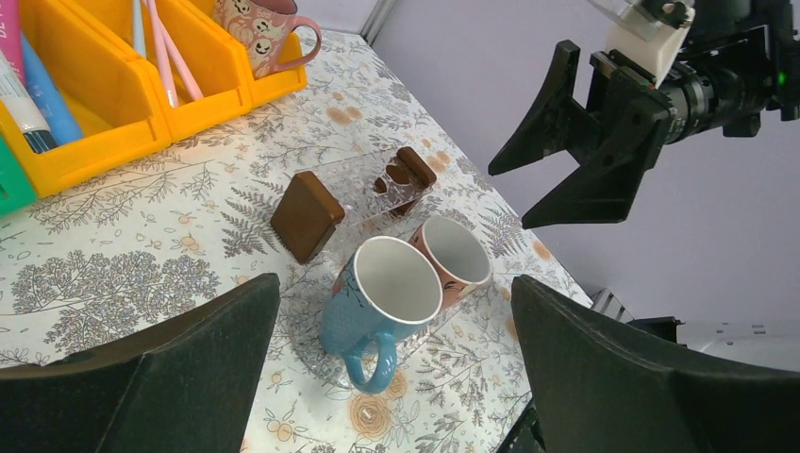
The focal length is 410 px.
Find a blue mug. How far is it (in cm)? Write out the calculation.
Location: (378, 268)
Edges: (343, 358), (418, 250)
Apparent size = sqrt((418 - 343)^2 + (358 - 250)^2) = 131 px
Physical size ≈ 11.1 cm
Depth = focal length * physical size / apparent size = 410 * 11.1 / 131 = 34.7 cm
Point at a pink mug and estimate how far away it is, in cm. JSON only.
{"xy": [259, 21], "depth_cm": 45.1}
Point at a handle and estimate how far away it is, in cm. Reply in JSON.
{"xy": [374, 386], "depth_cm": 28.8}
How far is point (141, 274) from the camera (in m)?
0.326
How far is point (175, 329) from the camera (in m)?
0.092
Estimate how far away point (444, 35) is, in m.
0.827
